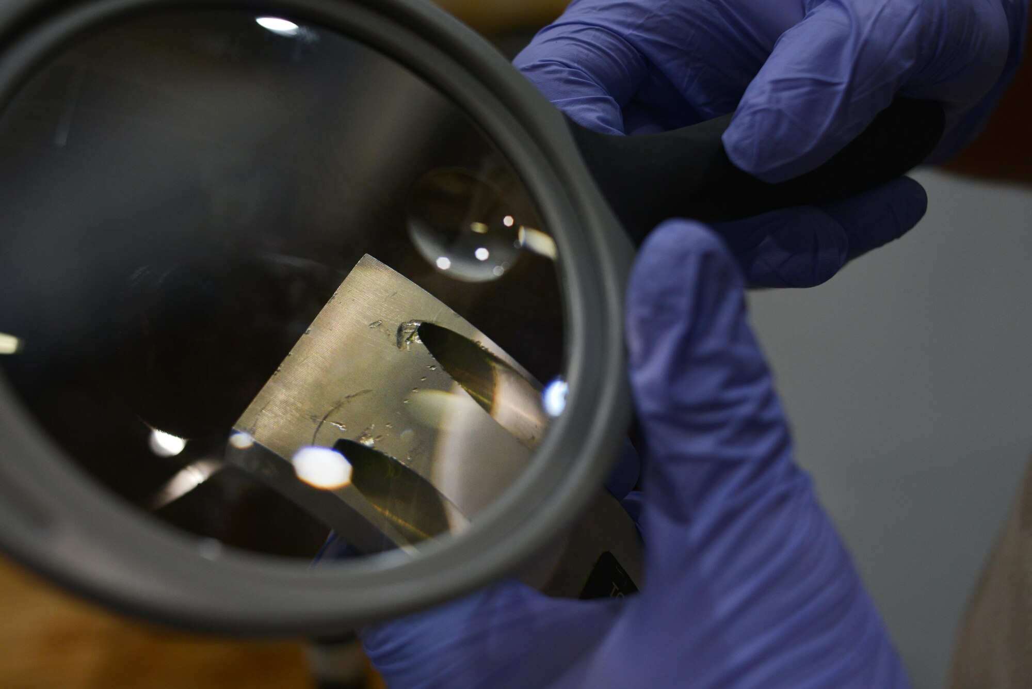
- How much jaw opening does the magnifier handle require? (Unit: cm) Answer in JSON.
- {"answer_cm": 2.6}
- How far does the magnifier handle lie from the point of view of this shot? (Unit: cm) Answer in JSON.
- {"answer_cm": 21.3}
